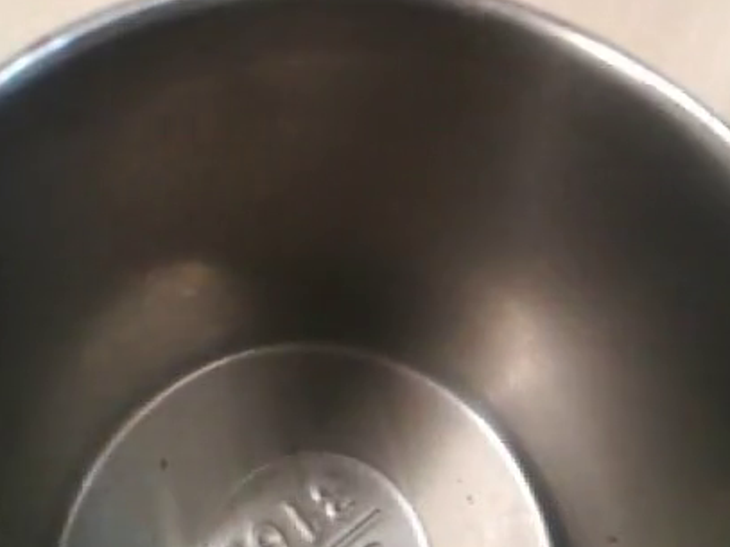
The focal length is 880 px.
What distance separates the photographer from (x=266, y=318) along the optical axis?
0.123 metres

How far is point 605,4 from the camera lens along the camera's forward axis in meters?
0.321

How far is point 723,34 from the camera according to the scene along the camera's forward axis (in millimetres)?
300

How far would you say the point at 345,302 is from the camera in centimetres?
12.3

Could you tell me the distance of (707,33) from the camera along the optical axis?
30.3cm
